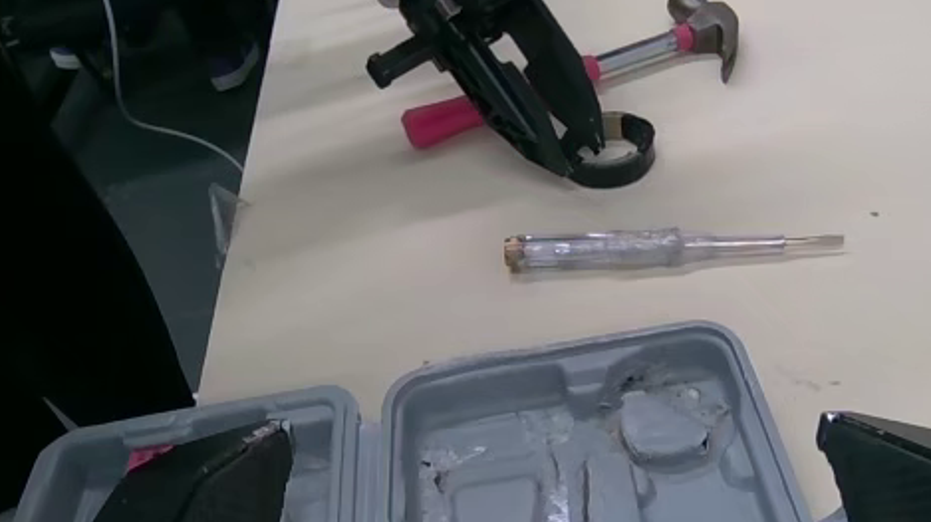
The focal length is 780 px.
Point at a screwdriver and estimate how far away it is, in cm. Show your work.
Location: (626, 247)
Opposite edges: (504, 255), (844, 240)
Size in the image = √((844 − 504)² + (255 − 240)²) = 340 px
Physical size ≈ 13.0 cm
Depth = focal length × physical size ÷ size in the image = 780 × 13.0 ÷ 340 = 29.8 cm
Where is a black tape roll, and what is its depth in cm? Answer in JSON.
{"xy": [600, 175], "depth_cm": 34.1}
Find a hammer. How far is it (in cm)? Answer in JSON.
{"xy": [705, 28], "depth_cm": 38.5}
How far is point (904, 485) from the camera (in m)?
0.08
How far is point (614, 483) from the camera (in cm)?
23.4
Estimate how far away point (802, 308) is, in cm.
27.8
